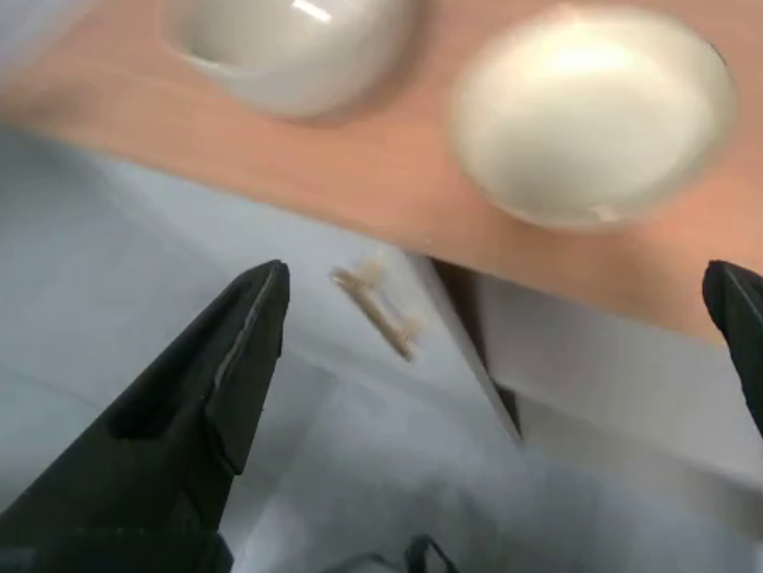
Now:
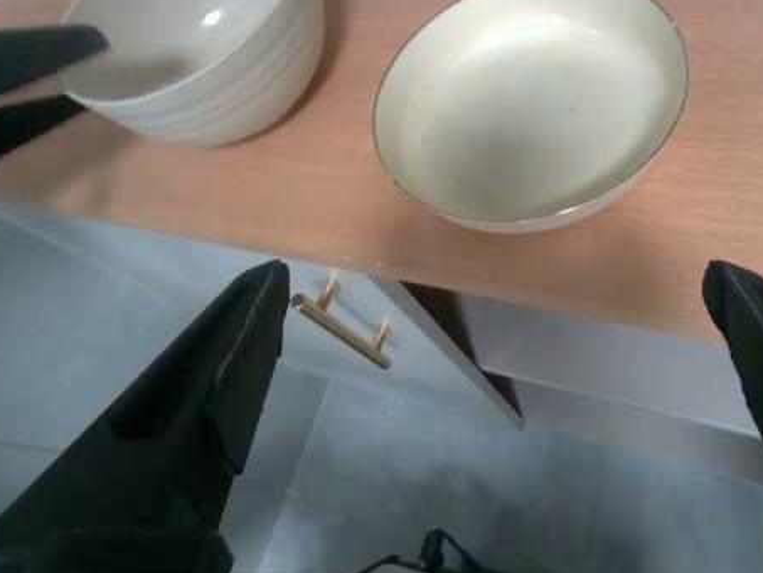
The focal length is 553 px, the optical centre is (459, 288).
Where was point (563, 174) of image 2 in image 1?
[610, 186]
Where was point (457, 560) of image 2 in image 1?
[440, 568]
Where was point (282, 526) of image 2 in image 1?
[270, 515]
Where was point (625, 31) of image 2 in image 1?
[682, 68]
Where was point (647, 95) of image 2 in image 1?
[695, 126]
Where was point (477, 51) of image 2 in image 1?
[544, 70]
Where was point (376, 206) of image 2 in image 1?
[435, 193]
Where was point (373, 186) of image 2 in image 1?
[434, 175]
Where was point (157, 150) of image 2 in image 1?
[237, 121]
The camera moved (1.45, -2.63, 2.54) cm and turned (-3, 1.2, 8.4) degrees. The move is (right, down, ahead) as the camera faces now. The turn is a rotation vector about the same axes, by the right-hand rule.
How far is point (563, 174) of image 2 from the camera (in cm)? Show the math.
Match in image 1: (610, 186)
Lens distortion: small
Without the rotation = (610, 186) rotated by (3, -1.2, -8.4) degrees = (581, 136)
Parallax in y = 136 - 174 = -38 px
Pixels from centre = 136 - 288 = -152 px
Depth = (focal length * move down - pixels from centre * move ahead) / parallax = (553 * (-2.63) - (-152) * 2.54) / (-38) = (-1454.39 - (-386.08)) / (-38) = -1068.31 / (-38) = 28.1 cm
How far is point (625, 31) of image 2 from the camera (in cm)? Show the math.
Match in image 1: (682, 68)
Lens distortion: small
Without the rotation = (682, 68) rotated by (3, -1.2, -8.4) degrees = (637, 5)
Parallax in y = 5 - 31 = -26 px
Pixels from centre = 5 - 288 = -283 px
Depth = (focal length * move down - pixels from centre * move ahead) / parallax = (553 * (-2.63) - (-283) * 2.54) / (-26) = (-1454.39 - (-718.82)) / (-26) = -735.57 / (-26) = 28.3 cm
